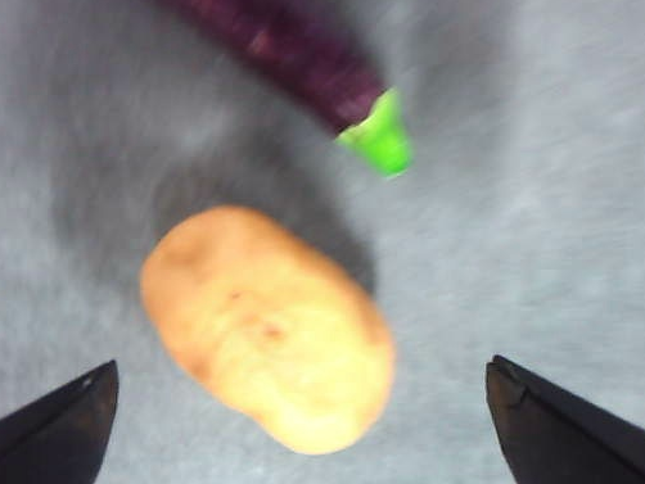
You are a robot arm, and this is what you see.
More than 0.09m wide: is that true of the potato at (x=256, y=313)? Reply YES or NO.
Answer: NO.
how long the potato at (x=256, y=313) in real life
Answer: 0.094m.
